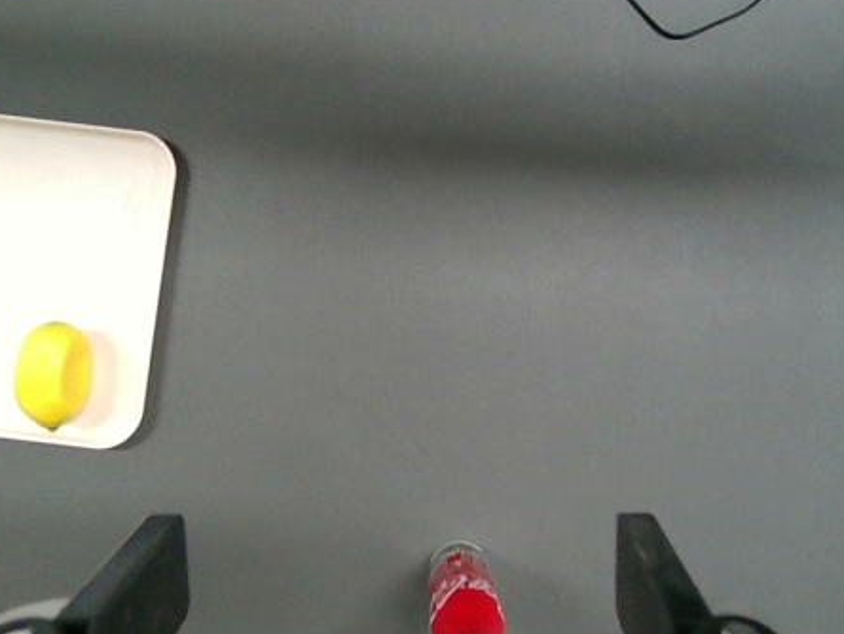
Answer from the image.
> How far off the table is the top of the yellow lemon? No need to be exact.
2 inches
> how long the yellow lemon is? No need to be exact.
3 inches
